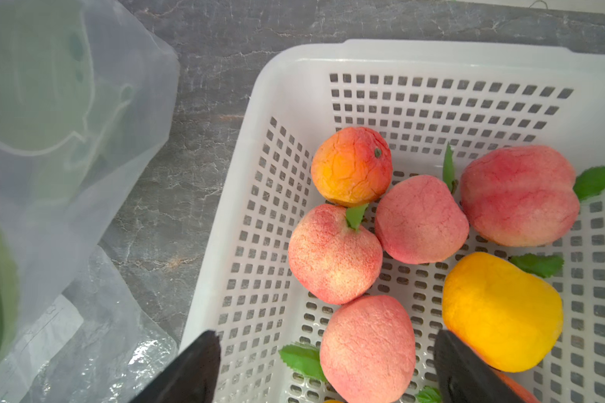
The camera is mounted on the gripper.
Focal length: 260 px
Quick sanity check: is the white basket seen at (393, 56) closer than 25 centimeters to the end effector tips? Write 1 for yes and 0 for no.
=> 1
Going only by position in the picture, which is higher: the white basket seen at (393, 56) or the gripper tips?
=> The white basket seen at (393, 56) is higher in the picture.
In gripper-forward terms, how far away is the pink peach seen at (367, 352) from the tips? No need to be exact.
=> Close to 5 centimeters.
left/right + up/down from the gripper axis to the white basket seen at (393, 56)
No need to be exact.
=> Move 5 centimeters to the right and 9 centimeters up.
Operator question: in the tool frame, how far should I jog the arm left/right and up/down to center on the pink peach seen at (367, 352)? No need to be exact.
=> Aligning the claw with the pink peach seen at (367, 352) in the end effector's frame takes 3 centimeters to the right and 7 centimeters down.
